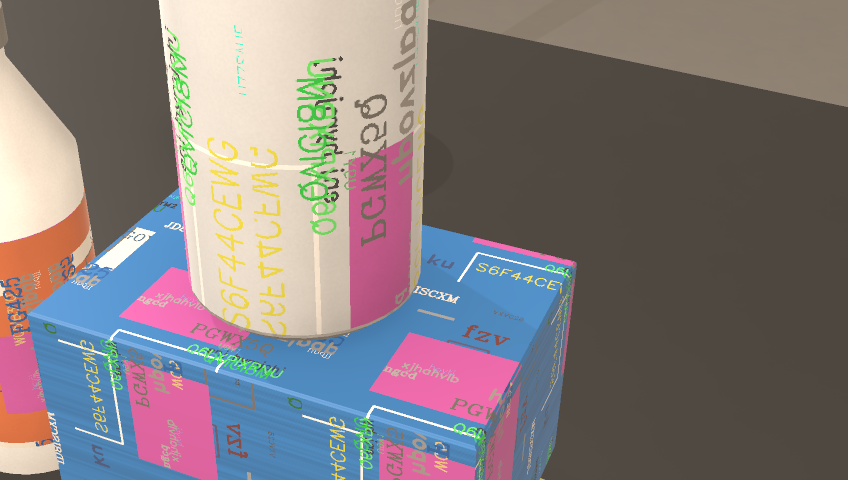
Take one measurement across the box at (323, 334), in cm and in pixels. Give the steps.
Physical size: about 15.6 cm
Edge pixels: (31, 334), (567, 334)
Apparent size = 567 - 31 = 536 px
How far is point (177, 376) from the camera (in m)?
0.299
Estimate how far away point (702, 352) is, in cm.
55.0
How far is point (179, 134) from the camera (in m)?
0.282
